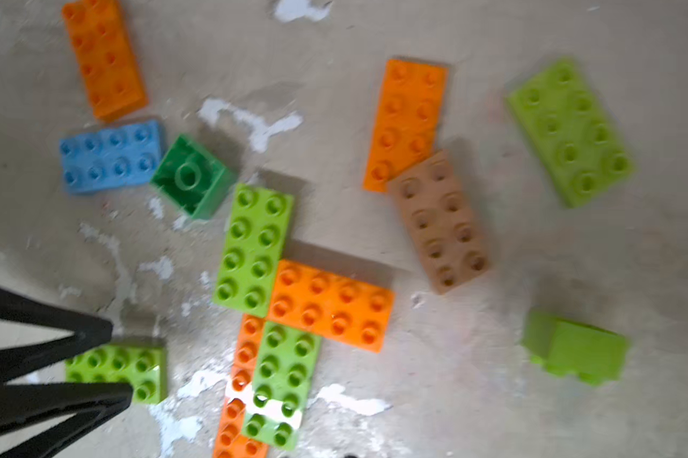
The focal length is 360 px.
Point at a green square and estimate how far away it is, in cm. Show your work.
Location: (557, 109)
Edge pixels: (535, 75), (605, 189)
Span in pixels = sqrt((605 - 535)^2 + (189 - 75)^2) = 134 px
Real span: about 6.2 cm
Distance = focal length * real span / span in pixels = 360 * 6.2 / 134 = 16.7 cm
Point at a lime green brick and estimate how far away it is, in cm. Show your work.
Location: (114, 363)
Edge pixels: (66, 368), (166, 376)
Span in pixels = sqrt((166 - 66)^2 + (376 - 368)^2) = 100 px
Real span: about 6.4 cm
Distance = focal length * real span / span in pixels = 360 * 6.4 / 100 = 23.0 cm
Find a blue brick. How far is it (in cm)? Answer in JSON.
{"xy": [110, 158], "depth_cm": 21.3}
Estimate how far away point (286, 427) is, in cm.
20.0
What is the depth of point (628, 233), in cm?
18.7
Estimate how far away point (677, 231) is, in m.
0.184
